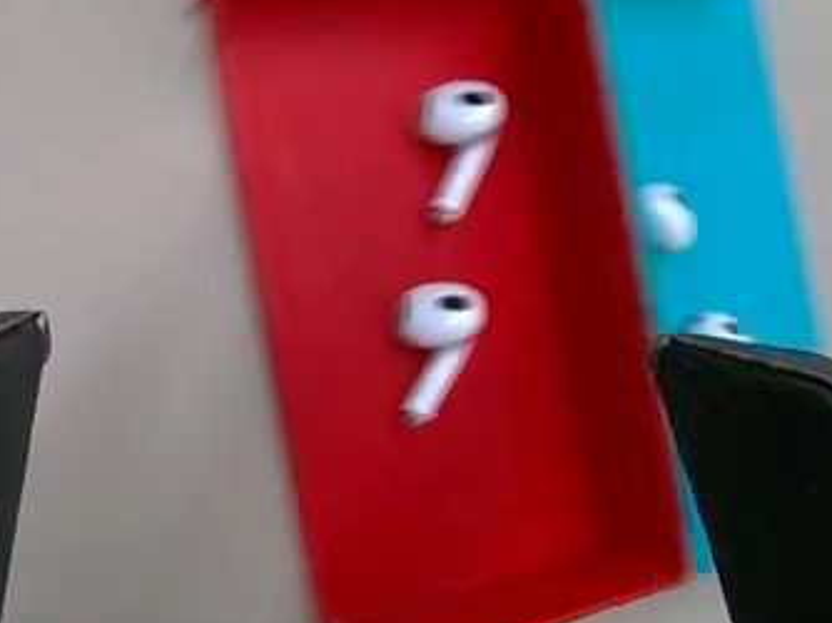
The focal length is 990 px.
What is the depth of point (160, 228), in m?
0.206
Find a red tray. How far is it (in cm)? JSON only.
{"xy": [501, 519], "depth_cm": 22.0}
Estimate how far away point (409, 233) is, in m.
0.221
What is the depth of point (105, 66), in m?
0.206
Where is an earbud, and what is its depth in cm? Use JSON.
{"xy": [439, 317], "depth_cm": 21.1}
